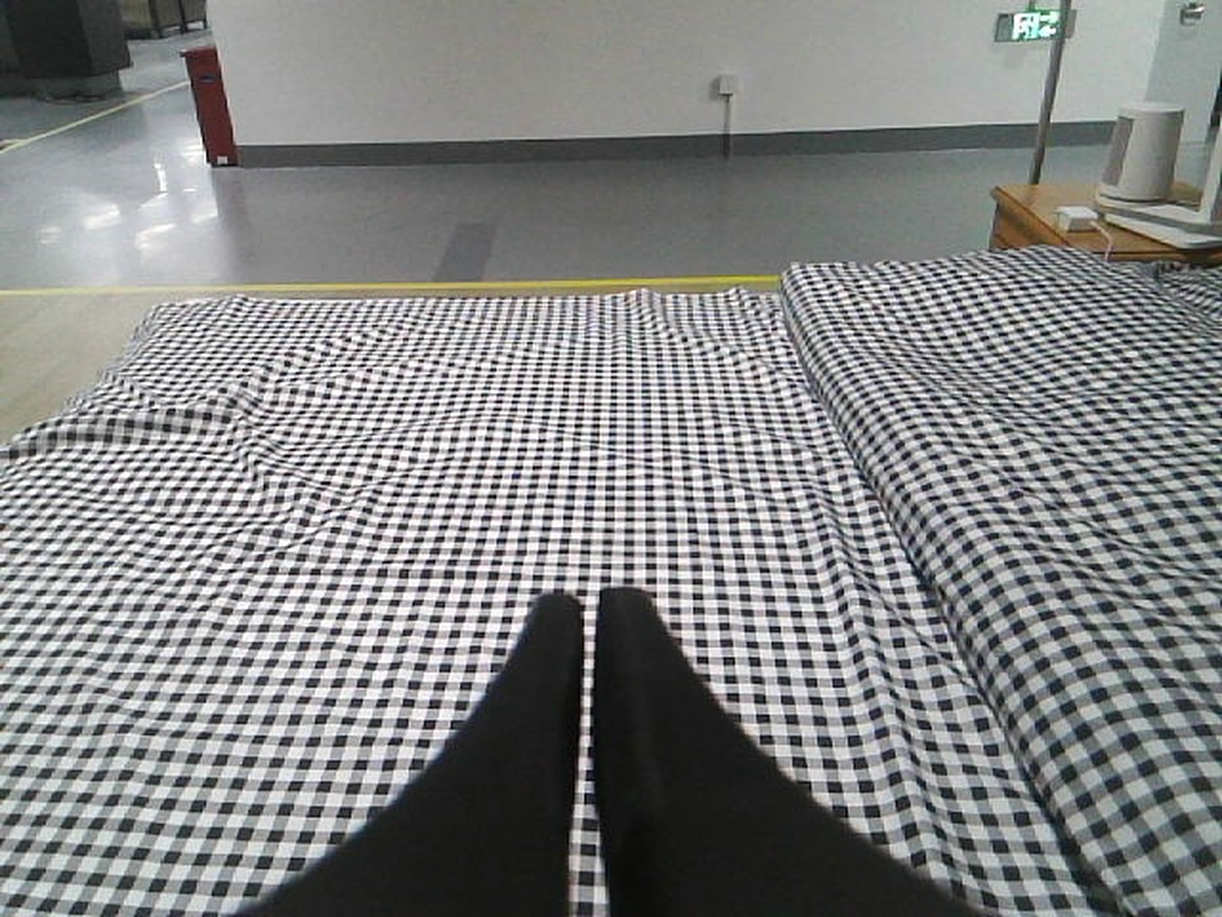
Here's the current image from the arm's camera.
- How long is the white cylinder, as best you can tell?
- 0.18 m.
